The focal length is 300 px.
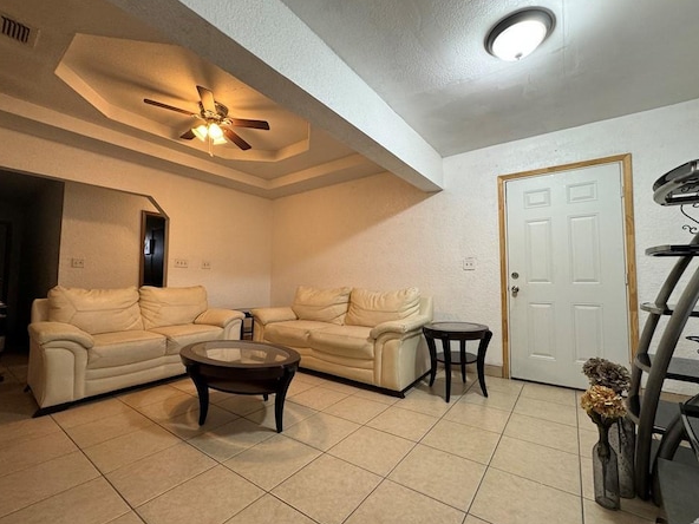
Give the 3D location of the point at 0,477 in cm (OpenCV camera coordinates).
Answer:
(-173, 107, 152)

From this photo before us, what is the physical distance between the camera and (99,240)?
13.7 ft

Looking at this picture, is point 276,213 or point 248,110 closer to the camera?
point 248,110

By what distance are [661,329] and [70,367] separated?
461 cm

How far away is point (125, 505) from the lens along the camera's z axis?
1.34 m

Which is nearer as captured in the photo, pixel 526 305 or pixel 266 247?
pixel 526 305

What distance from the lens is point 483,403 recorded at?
7.90 feet

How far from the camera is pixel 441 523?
4.03ft

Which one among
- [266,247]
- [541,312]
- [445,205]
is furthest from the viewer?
[266,247]

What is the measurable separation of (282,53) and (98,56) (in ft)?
5.28

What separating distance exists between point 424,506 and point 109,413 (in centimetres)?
229

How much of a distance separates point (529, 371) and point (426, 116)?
2.60m

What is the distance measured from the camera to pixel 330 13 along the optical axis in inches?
63.3

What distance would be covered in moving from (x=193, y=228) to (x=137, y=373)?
2.07 m

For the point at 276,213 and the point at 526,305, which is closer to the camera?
the point at 526,305

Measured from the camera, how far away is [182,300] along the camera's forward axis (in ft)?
11.5

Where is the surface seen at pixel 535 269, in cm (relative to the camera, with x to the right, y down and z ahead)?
(182, 7, 283)

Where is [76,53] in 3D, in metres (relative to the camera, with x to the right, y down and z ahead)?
(-1.93, -1.47, 2.16)

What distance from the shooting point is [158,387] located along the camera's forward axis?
274 centimetres

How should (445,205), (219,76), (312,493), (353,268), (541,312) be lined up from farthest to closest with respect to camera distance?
(353,268) > (445,205) > (541,312) > (219,76) > (312,493)

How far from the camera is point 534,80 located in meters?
2.08

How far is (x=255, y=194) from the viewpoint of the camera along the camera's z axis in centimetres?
486

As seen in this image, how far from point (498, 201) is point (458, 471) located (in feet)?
8.14
